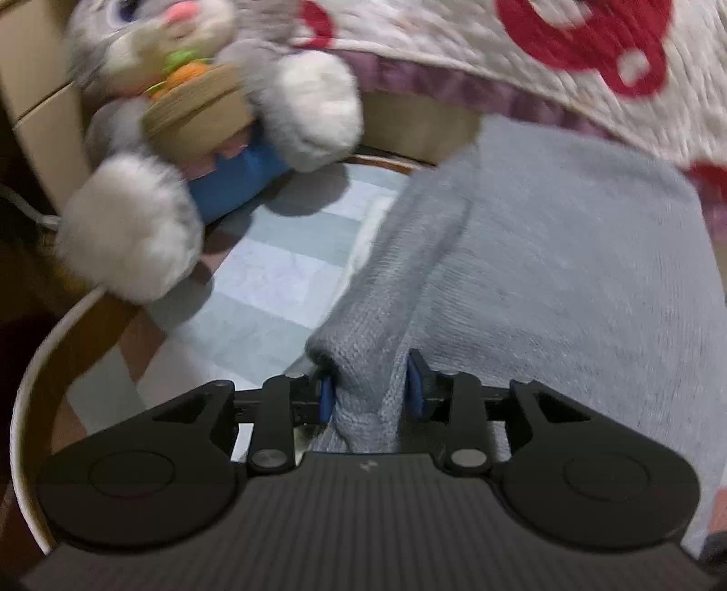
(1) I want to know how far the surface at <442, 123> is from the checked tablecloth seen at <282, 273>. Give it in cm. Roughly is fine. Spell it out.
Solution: Twenty-six centimetres.
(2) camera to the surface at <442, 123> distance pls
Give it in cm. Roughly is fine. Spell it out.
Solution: Thirty-seven centimetres.
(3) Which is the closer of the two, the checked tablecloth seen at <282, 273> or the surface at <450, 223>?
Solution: The surface at <450, 223>.
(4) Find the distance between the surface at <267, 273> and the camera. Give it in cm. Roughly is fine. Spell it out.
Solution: Thirty-three centimetres.
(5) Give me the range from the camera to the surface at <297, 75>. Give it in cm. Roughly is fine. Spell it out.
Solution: Twenty-seven centimetres.
